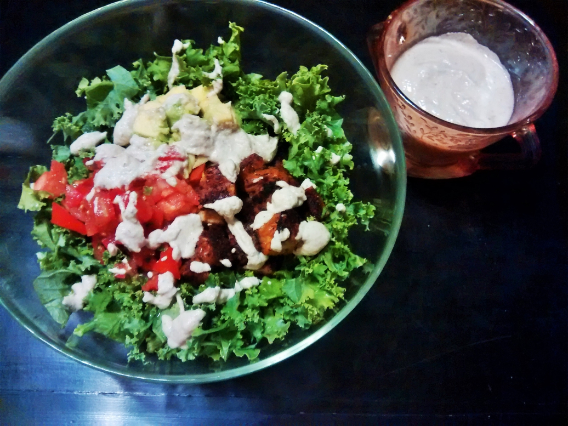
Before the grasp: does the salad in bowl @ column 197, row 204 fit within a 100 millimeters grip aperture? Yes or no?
No
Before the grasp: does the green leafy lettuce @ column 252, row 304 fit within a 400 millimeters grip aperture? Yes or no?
Yes
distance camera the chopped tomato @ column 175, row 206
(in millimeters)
Roughly 339 millimeters
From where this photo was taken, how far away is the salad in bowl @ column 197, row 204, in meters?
Roughly 0.345 meters
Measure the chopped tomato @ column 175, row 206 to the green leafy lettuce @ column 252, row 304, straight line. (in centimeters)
Roughly 6.9 centimeters
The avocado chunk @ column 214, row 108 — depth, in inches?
Roughly 13.9 inches
